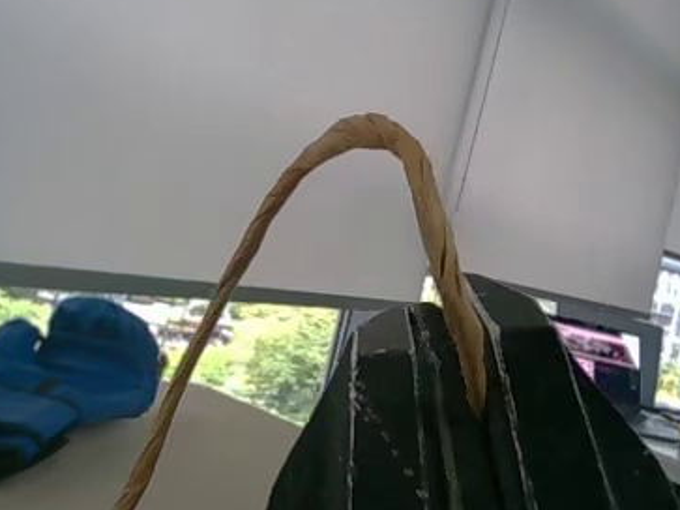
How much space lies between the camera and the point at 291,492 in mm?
65

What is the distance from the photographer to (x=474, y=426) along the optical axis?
2.61 inches

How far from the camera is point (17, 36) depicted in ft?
2.905

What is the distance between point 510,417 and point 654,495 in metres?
0.013

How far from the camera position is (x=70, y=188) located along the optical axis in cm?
95.9

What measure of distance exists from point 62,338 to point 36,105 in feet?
1.089

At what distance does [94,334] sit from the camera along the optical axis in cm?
72.4

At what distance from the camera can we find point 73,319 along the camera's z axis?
0.720 metres

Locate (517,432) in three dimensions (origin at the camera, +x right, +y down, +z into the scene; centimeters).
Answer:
(1.5, 1.5, 6.2)

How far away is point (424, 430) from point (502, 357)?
0.011 metres

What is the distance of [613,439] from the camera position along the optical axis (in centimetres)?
6.3

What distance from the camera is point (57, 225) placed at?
0.952m

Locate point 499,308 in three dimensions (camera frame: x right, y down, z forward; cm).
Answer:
(1.7, 0.6, 7.7)

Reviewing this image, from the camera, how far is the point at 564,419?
2.51 inches

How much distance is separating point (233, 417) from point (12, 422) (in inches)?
12.06

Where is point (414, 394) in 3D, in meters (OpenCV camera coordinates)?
(0.007, 0.013, 0.069)

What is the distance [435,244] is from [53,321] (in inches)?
28.34
